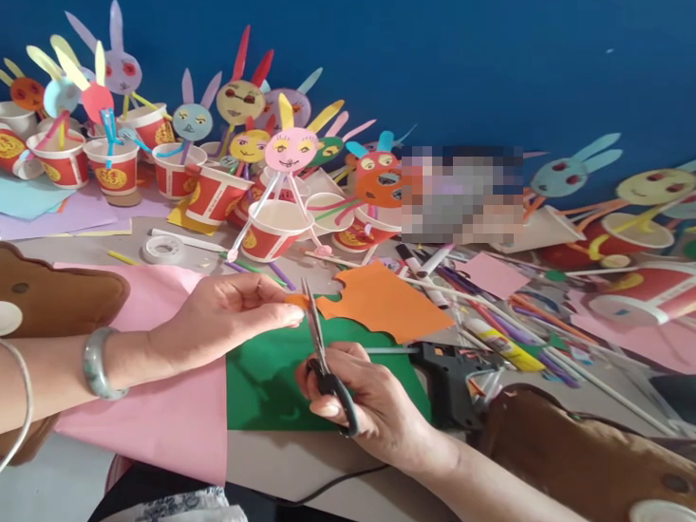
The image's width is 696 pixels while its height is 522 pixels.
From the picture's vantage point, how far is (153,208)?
1.223ft

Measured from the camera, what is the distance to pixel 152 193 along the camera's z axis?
389mm

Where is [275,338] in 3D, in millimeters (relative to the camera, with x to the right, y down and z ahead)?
(-71, 113, 340)

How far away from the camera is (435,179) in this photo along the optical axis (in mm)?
501

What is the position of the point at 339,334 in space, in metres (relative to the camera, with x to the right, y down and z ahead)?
(-0.009, 0.110, 0.383)

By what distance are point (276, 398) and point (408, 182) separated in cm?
39.0

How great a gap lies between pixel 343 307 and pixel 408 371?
0.102 meters

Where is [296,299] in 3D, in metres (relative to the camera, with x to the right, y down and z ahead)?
(-0.032, 0.036, 0.225)

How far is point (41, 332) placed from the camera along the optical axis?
0.577 ft

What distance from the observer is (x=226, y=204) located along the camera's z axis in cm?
36.2

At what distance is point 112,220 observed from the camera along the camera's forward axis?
32.5 cm

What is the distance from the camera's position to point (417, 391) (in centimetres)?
38.2

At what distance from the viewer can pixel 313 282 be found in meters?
0.412

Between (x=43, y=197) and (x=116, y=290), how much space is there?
24.7 cm

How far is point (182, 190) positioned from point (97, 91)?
0.592 feet

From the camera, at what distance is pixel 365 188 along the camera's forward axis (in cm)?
37.0

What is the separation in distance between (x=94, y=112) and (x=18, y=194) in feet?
0.622

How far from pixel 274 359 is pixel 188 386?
9.8cm
